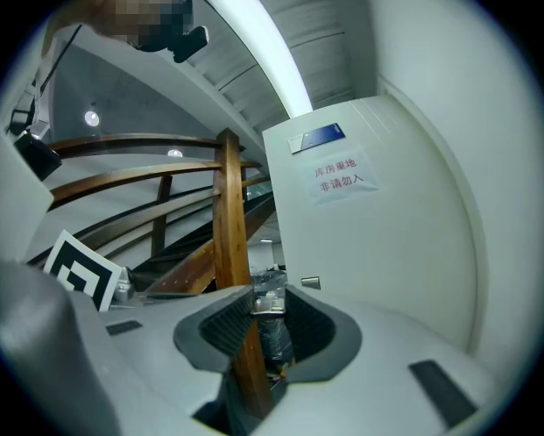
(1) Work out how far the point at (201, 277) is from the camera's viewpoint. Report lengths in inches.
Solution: about 24.5 in
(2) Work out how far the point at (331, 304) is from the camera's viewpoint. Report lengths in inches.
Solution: about 2.6 in
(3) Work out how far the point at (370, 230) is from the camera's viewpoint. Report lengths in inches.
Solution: about 16.8 in
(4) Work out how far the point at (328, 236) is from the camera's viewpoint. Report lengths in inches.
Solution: about 19.2 in
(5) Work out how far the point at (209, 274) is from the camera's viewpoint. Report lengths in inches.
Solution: about 26.5 in
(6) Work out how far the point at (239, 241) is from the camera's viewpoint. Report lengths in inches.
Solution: about 30.0 in
